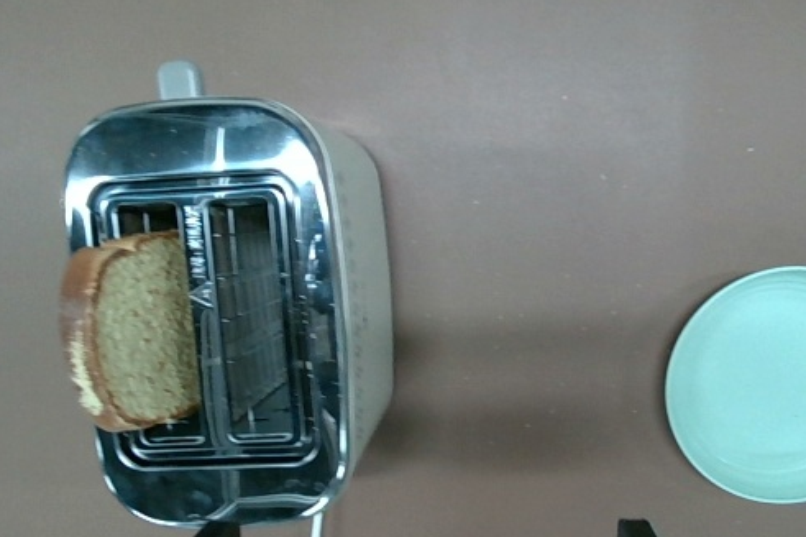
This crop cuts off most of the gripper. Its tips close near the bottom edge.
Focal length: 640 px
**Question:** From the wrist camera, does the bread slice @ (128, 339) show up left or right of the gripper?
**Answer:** left

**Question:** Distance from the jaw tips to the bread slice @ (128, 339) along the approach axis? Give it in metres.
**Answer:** 0.172

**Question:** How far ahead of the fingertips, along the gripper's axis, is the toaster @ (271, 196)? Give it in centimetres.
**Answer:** 19.1

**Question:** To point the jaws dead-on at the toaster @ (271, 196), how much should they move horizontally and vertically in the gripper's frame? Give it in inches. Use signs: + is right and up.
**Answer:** [-3.9, 3.9]

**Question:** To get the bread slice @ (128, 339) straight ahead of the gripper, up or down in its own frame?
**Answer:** up

